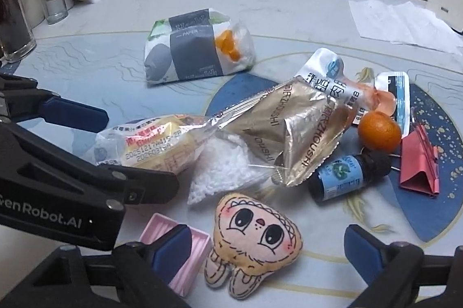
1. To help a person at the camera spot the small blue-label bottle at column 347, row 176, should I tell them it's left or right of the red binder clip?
Left
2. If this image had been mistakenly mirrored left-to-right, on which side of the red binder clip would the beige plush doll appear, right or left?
Right
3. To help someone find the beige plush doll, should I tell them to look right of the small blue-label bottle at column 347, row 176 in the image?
No
